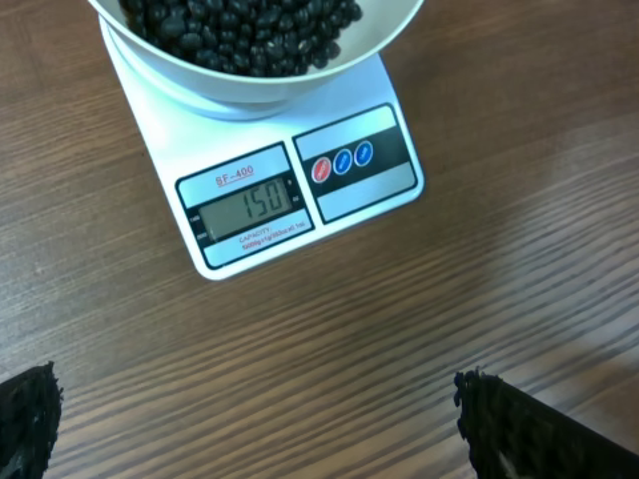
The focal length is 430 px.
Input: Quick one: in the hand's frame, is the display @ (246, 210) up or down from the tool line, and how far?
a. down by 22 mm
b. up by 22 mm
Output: a. down by 22 mm
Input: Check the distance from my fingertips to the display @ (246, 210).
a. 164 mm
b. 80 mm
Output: a. 164 mm
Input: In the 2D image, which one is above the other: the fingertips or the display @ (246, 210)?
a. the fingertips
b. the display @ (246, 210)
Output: b. the display @ (246, 210)
